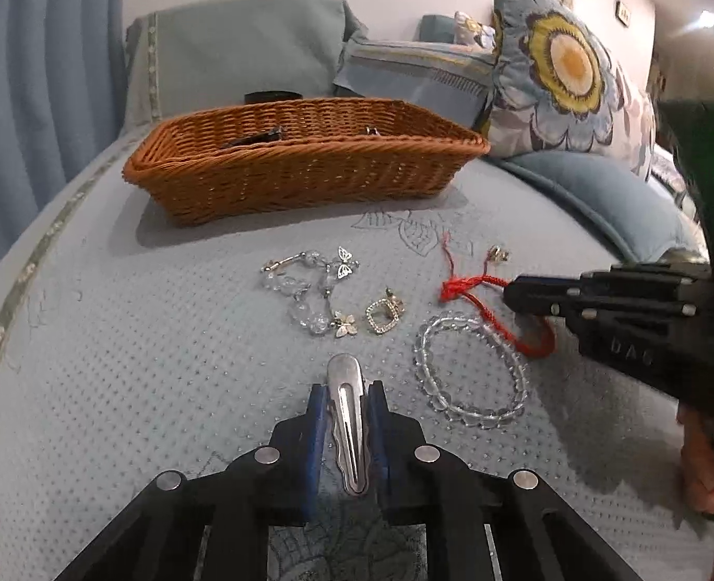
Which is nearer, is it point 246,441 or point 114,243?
point 246,441

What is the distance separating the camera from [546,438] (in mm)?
114

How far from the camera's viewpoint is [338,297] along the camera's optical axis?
0.558 ft

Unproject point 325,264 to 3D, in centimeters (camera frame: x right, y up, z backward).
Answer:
(-1.8, 1.5, -19.1)

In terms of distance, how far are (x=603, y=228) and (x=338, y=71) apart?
99.9 cm

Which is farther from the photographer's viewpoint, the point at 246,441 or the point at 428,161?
the point at 428,161

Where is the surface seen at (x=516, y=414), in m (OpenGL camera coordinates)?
(0.071, -0.053, -0.122)

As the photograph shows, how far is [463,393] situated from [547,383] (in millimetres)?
50

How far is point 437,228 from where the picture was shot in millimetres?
235

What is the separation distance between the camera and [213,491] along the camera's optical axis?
0.061 metres

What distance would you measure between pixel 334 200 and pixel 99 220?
0.762ft

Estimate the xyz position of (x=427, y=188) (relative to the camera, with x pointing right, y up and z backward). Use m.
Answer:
(0.061, 0.089, -0.265)

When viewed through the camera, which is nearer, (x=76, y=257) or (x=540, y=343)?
(x=540, y=343)

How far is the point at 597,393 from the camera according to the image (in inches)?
5.19

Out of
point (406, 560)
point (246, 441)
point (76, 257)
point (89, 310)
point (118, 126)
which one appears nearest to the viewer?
point (406, 560)

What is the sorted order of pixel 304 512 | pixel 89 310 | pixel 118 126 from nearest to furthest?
pixel 304 512 → pixel 89 310 → pixel 118 126

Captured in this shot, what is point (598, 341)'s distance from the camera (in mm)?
99

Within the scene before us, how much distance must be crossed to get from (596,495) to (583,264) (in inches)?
8.27

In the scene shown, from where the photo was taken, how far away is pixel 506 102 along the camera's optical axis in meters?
0.388

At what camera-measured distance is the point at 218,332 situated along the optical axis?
146 mm

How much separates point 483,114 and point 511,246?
0.342 m

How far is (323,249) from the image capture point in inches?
7.94

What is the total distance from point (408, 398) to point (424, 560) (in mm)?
67
